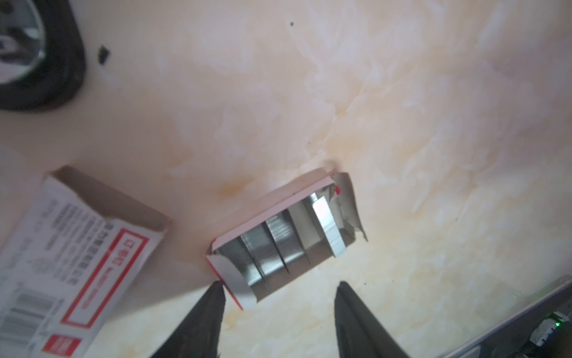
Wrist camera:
quick check: the box at 300,226 left or right of the tool tip
=> right
Give the along-axis distance from the fingertip plane to the box at 300,226. In centimetres, please. Just the number.
=> 2.6
Is the box at 300,226 higher or lower than the gripper's aim point in the wrist camera, and by what distance (centimetres)?
=> up by 1.6
